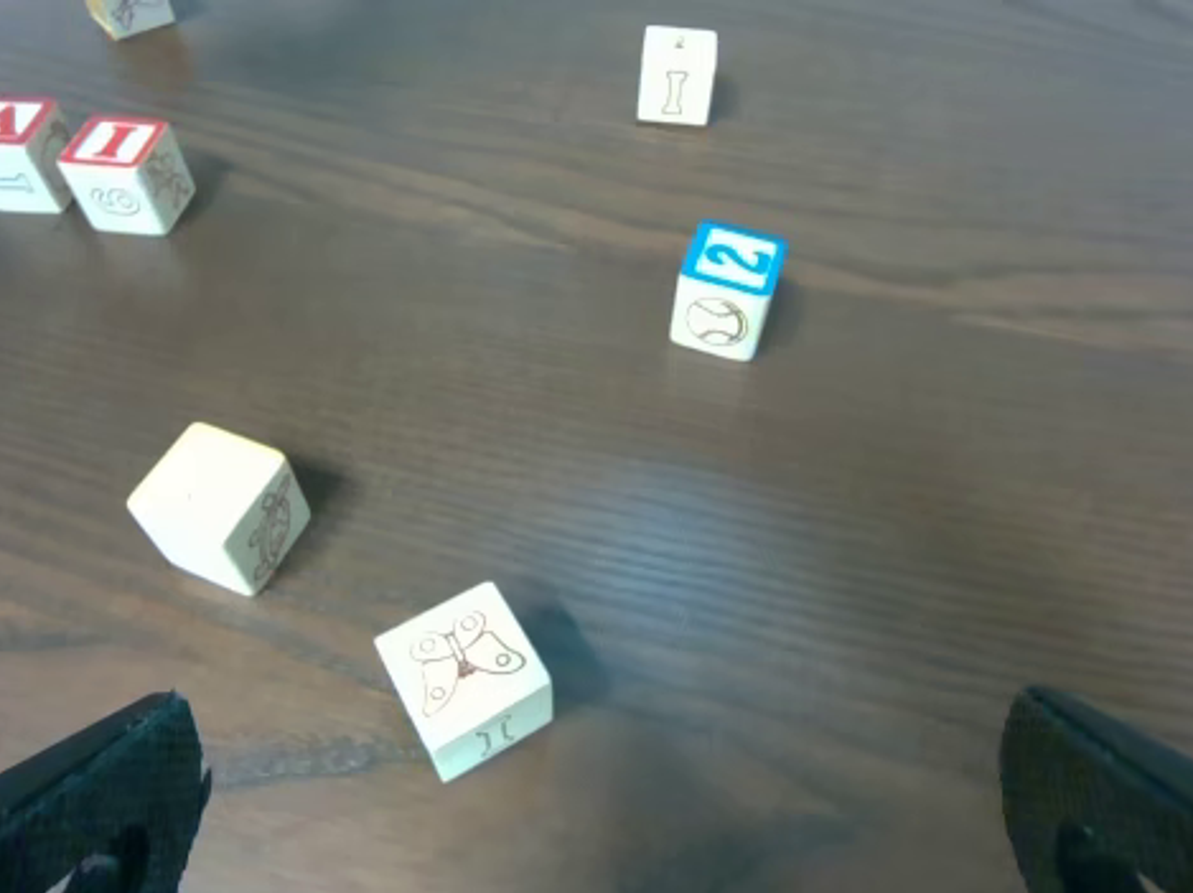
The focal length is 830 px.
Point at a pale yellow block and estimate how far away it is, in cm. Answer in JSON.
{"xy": [220, 505], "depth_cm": 20.2}
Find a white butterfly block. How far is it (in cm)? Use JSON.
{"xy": [461, 675], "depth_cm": 18.2}
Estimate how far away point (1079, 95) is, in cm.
38.1
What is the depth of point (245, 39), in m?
0.390
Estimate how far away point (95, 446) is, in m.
0.249
